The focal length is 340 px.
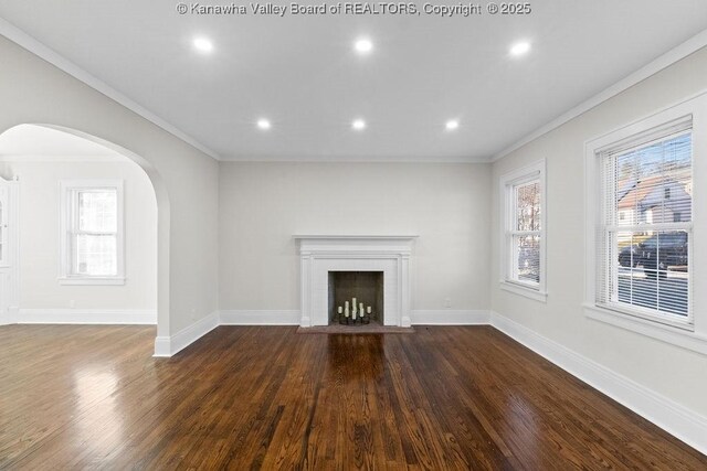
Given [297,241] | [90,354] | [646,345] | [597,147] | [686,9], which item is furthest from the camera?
[297,241]

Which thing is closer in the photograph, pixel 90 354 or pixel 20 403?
pixel 20 403

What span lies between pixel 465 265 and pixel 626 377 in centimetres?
279

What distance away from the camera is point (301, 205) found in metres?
5.43

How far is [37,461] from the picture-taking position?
2.05m

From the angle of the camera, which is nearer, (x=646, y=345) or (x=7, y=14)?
(x=7, y=14)

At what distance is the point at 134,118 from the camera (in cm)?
338

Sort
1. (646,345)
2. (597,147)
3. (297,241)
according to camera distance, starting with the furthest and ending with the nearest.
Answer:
(297,241) > (597,147) > (646,345)

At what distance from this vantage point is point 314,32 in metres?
2.12

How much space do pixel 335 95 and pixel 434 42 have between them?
1.08 meters

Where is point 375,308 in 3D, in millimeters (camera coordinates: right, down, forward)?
(360, 1218, 5668)

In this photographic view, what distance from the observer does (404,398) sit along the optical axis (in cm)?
287

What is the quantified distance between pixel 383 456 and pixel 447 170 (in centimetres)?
434

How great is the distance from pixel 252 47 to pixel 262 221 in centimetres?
336

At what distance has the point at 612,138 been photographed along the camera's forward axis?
2.96 meters

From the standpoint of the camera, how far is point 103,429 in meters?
2.40

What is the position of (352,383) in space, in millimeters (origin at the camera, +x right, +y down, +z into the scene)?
(-5, 1386, 3176)

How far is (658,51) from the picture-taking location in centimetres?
237

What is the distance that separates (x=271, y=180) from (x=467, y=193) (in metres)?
3.16

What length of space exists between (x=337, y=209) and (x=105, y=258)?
3.84m

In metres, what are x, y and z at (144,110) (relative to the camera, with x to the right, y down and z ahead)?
(-2.12, -1.27, 3.44)

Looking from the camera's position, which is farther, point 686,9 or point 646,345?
point 646,345

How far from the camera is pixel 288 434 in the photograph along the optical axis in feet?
7.70
